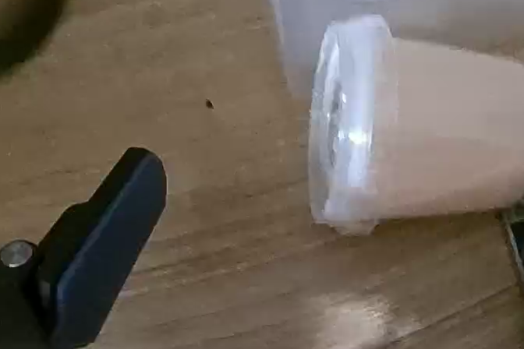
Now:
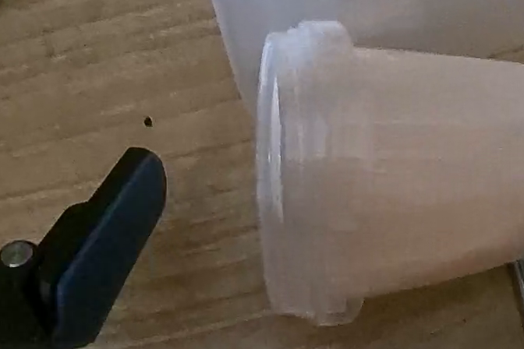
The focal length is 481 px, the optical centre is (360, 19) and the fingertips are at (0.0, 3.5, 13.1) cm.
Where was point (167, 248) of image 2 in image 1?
[228, 200]
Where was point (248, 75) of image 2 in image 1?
[294, 62]
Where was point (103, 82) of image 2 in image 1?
[167, 74]
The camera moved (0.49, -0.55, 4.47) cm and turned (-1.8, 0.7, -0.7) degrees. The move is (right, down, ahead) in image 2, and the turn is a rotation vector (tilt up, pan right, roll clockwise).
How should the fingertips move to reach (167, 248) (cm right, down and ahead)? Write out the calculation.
Same point in image 1: (228, 200)
Lens distortion: too large to triangulate
Depth by eye: about 11.9 cm
Right of the camera: about -5.6 cm
Down from the camera: about 6.6 cm
Offset = (right, down, depth) - fingertips = (-5.6, 6.6, 11.9) - (0.0, 3.5, 13.1) = (-5.6, 3.1, -1.2) cm
Between the fingers? no
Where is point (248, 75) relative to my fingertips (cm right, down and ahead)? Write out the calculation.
Same point in image 1: (294, 62)
Lens distortion: small
Without the rotation = (294, 62) rotated by (1.8, -0.7, 0.7) degrees = (288, 46)
Disparity in x = 288 - 248 = 40 px
Pixels from centre = 288 - 360 = -72 px
Depth = (focal length * move right - pixels from centre * move ahead) / disparity = (481 * 0.49 - (-72) * 4.47) / 40 = (235.69 - (-321.84)) / 40 = 557.53 / 40 = 13.9 cm
Right of the camera = (x - centre x) * depth / focal length = (248 - 360) * 13.9 / 481 = -3.2 cm
Down from the camera = (y - centre y) * depth / focal length = (75 - 19) * 13.9 / 481 = 1.6 cm
Offset = (right, down, depth) - fingertips = (-3.2, 1.6, 13.9) - (0.0, 3.5, 13.1) = (-3.2, -1.9, 0.8) cm
Between the fingers? maybe
